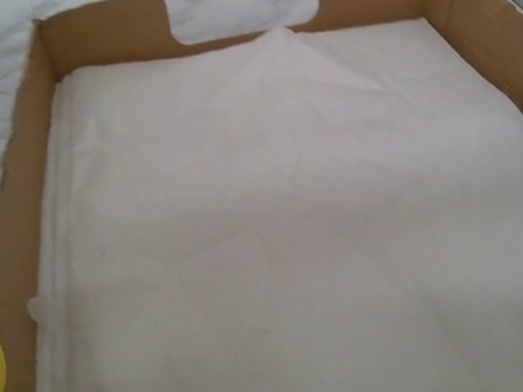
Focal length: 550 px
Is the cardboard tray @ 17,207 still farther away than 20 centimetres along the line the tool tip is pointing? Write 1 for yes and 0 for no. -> 0
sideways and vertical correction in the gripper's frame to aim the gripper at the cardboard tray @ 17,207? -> Shift 8.3 centimetres to the left and 2.3 centimetres down.
